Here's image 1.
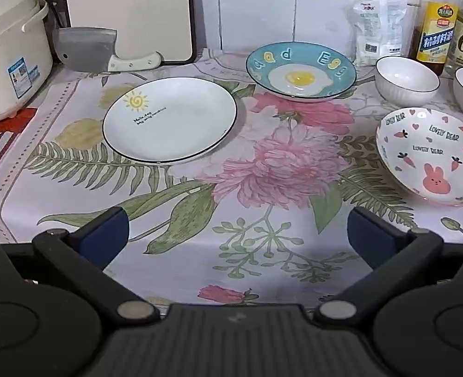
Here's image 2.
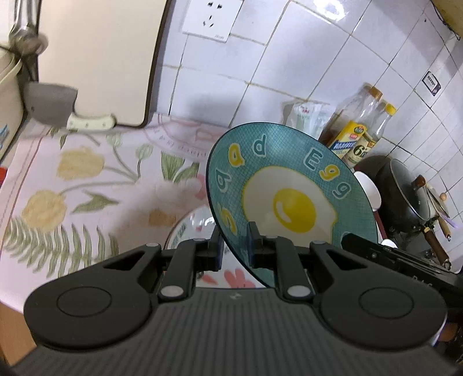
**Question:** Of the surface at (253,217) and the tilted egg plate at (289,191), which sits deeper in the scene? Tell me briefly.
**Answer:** The tilted egg plate at (289,191), I'd say.

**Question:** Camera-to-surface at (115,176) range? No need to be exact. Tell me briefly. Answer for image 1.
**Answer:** Depth: 459 mm.

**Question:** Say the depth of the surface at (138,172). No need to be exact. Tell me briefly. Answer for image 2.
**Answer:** Depth: 360 mm.

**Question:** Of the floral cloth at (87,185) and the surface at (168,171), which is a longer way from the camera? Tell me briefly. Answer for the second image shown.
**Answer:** The surface at (168,171) is the farther one.

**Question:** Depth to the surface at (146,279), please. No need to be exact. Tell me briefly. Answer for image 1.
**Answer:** Around 451 mm.

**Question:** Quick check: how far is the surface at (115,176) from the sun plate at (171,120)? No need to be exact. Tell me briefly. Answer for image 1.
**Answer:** Looks like 134 mm.

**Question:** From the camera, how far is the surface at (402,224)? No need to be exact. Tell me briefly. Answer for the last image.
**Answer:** Maybe 505 mm.

